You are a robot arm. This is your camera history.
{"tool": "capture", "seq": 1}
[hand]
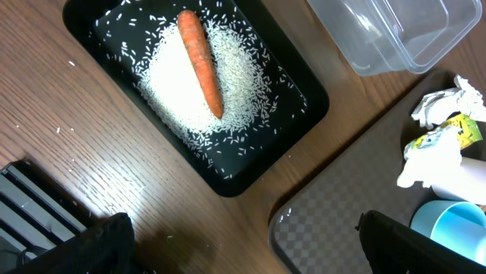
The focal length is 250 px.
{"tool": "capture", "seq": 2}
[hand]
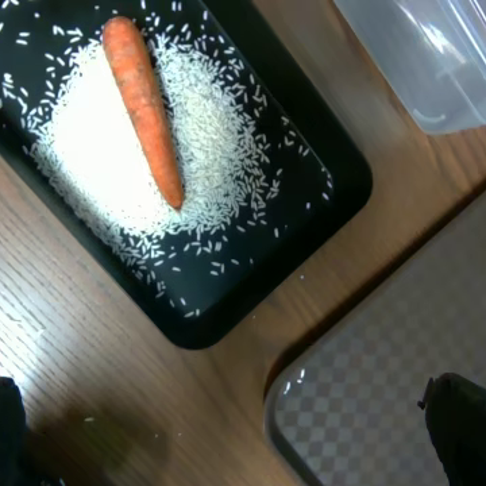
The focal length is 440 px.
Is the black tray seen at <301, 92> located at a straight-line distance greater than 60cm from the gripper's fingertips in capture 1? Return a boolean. false
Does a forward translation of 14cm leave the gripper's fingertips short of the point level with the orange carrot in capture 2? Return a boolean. true
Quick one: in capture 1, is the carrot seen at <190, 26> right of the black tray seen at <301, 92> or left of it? left
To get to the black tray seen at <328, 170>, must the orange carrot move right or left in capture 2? right
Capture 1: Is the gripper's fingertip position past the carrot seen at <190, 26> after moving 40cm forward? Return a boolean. true
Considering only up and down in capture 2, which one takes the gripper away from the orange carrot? down
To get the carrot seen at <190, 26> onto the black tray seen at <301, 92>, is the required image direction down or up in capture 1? down
